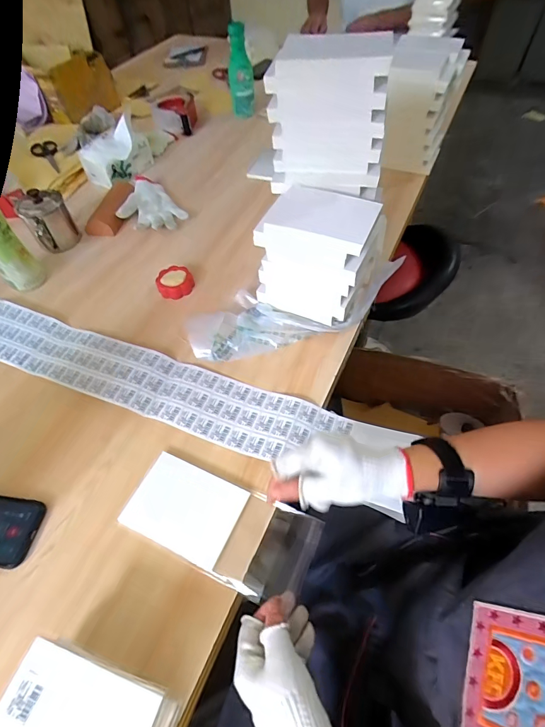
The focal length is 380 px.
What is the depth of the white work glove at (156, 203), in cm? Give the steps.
Opposite edges: (131, 192), (187, 219)
True size across the line of sight ~ 13.8 cm
Size in pixels = sqrt((187 - 131)**2 + (219 - 192)**2) = 62 px
Distance from the camera = focal length * true size / size in pixels = 380 * 13.8 / 62 = 84.6 cm
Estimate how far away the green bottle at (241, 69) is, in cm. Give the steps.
Opposite edges: (236, 20), (243, 118)
True size across the line of sight ~ 27.1 cm
Size in pixels = sqrt((243 - 236)**2 + (118 - 20)**2) = 98 px
Distance from the camera = focal length * true size / size in pixels = 380 * 27.1 / 98 = 105.1 cm
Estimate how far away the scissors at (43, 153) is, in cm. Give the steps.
Opposite edges: (29, 149), (60, 170)
True size across the line of sight ~ 9.6 cm
Size in pixels = sqrt((60 - 29)**2 + (170 - 149)**2) = 37 px
Distance from the camera = focal length * true size / size in pixels = 380 * 9.6 / 37 = 98.6 cm
